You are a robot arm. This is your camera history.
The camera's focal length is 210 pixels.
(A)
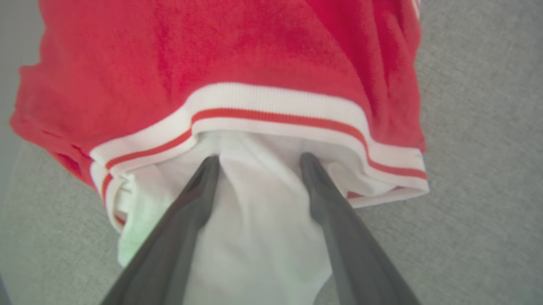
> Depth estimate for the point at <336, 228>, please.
About 2.6 in from the camera.
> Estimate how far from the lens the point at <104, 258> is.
5.3 in.
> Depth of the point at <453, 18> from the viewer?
4.4 in.
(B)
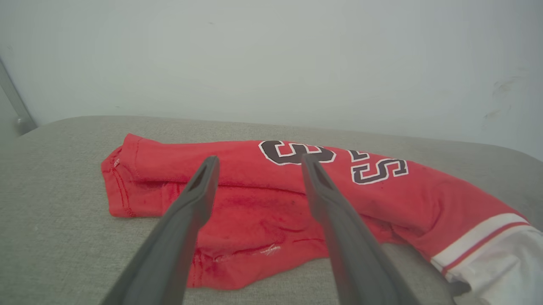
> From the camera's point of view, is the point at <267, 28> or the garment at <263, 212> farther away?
The point at <267, 28> is the more distant one.
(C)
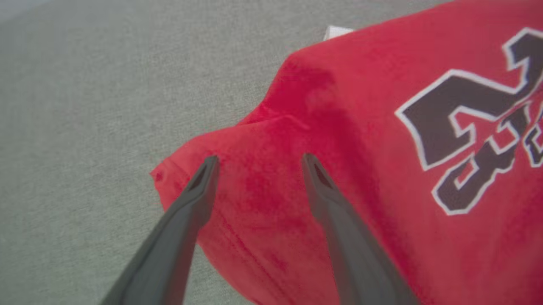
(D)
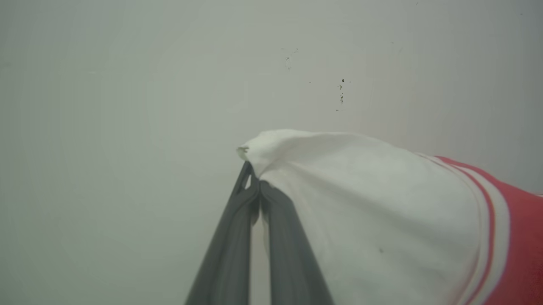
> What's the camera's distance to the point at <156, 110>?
Maybe 14.7 in.
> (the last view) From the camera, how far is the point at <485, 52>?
The camera is 15.5 in from the point at <485, 52>.
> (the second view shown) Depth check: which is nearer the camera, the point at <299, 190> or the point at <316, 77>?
The closer one is the point at <299, 190>.
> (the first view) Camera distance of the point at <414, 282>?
4.3 in from the camera.
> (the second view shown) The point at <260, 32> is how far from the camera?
The depth is 18.7 in.
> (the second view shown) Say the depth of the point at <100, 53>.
19.0 in from the camera.
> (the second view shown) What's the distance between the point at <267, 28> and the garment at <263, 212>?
Estimated: 17.1 in.
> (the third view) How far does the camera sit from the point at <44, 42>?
7.9 in.
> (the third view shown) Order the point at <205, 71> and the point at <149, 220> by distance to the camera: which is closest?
It looks like the point at <149, 220> is nearer.
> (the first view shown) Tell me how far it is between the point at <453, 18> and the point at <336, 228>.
About 5.4 in apart.
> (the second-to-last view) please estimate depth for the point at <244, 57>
6.7 in from the camera.
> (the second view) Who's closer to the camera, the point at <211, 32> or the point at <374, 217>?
The point at <374, 217>, I think.
